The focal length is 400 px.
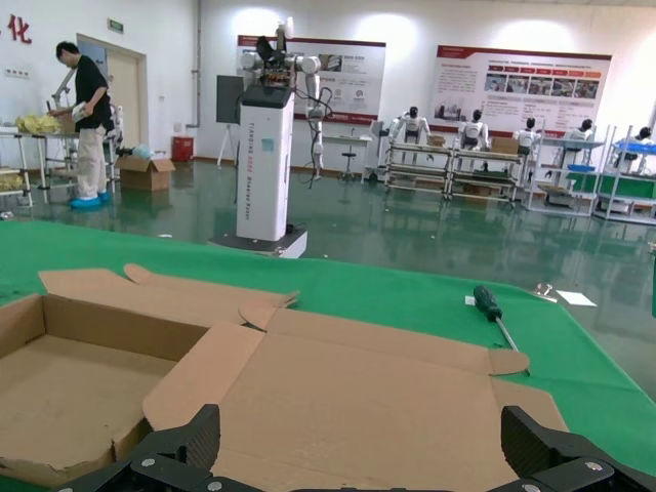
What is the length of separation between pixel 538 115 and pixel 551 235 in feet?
8.018

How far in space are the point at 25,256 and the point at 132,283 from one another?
241 mm

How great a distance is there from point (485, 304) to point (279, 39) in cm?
244.2

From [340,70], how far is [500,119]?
2614 mm

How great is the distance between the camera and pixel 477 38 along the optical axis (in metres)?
5.924

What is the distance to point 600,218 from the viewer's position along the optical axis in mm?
5540

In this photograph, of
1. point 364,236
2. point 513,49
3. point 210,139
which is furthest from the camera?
point 210,139

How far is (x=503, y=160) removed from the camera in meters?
5.775

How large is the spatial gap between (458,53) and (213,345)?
6725mm

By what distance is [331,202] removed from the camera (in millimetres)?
5109

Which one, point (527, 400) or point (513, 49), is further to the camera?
point (513, 49)

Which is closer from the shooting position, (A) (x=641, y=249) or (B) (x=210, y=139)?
(A) (x=641, y=249)

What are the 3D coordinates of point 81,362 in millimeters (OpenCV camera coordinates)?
(-273, 125, 437)

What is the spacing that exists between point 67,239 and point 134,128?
6.287m

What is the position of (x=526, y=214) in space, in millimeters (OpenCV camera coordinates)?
(2633, -452, 5367)

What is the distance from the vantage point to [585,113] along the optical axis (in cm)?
583.6

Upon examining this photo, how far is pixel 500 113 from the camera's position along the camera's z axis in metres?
6.082

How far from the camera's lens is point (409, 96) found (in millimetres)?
6311

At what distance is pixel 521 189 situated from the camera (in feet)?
19.207

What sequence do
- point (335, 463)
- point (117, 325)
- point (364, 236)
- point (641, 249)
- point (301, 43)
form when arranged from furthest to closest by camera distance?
point (301, 43), point (641, 249), point (364, 236), point (117, 325), point (335, 463)

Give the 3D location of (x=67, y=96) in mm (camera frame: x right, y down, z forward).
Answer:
(-3466, -1997, 5229)

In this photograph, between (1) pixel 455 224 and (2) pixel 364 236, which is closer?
(2) pixel 364 236

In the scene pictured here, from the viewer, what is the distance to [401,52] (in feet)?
20.297
